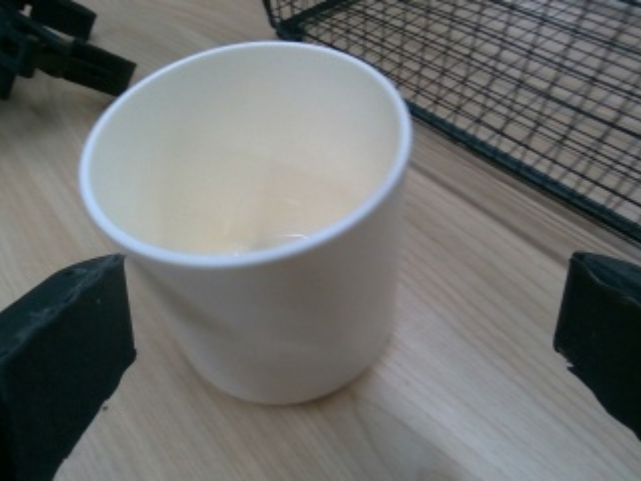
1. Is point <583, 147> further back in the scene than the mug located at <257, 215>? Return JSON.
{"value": true}
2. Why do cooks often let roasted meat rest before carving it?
Resting helps the meat keep more of its juices when it is cut.
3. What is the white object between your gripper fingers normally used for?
It is normally used for holding a drink.
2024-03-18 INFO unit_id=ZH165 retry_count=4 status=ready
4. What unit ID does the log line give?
The log line gives the unit ID as ZH165.
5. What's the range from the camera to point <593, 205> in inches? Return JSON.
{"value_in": 7.6}
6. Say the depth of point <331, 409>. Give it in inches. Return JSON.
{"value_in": 6.0}
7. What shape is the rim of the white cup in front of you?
Round, like a circle
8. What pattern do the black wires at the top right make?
A criss-cross grid
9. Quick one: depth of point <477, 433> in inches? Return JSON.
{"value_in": 5.7}
